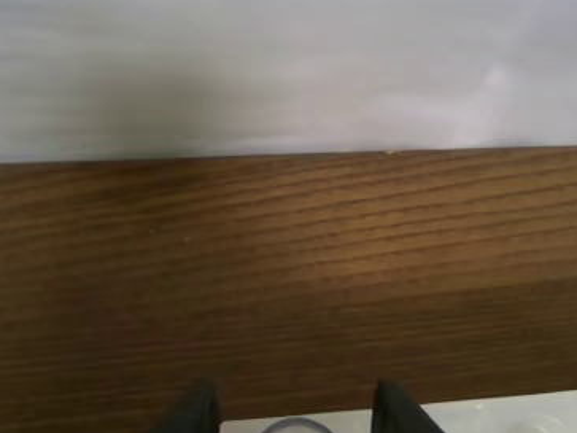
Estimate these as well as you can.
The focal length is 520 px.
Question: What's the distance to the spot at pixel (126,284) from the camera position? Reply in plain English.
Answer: Maybe 23.1 cm.

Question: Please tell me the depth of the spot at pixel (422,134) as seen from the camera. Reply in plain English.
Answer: Roughly 27.2 cm from the viewpoint.

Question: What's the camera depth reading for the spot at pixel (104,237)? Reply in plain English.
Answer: Somewhere near 24.2 cm.

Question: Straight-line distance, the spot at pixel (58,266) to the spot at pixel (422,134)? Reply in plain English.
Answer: About 19.1 cm, straight-line.

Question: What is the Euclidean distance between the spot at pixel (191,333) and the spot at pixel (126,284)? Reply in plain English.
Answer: That's roughly 3.8 cm.

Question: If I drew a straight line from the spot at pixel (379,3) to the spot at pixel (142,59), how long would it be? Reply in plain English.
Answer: It comes to 9.7 cm.

